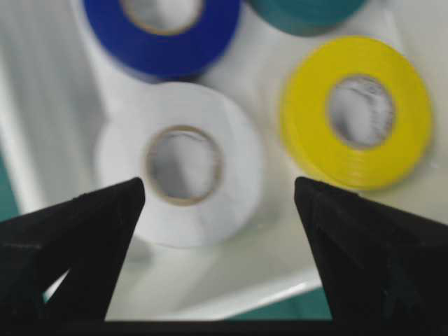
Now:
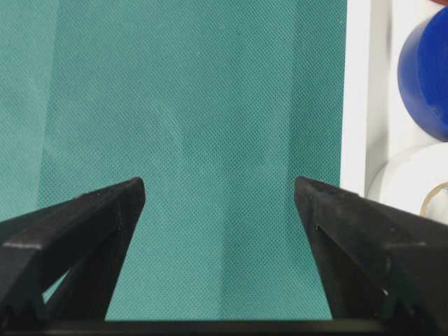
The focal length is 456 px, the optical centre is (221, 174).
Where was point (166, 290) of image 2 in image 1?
out of view
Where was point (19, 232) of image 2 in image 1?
on the gripper
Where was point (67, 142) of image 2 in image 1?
out of view
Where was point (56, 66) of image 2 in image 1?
out of view
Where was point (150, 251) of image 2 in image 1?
out of view
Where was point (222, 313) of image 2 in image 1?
out of view
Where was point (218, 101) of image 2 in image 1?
out of view
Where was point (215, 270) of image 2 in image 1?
out of view
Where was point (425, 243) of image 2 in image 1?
on the gripper
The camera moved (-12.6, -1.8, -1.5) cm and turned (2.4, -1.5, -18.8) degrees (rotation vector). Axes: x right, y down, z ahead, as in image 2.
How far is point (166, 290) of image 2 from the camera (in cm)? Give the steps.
Same point in image 1: out of view, so can't triangulate
Depth by eye ≈ 22.3 cm
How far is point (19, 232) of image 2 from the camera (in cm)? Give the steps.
Same point in image 1: it moves with the camera, so can't triangulate
Depth by eye ≈ 9.6 cm
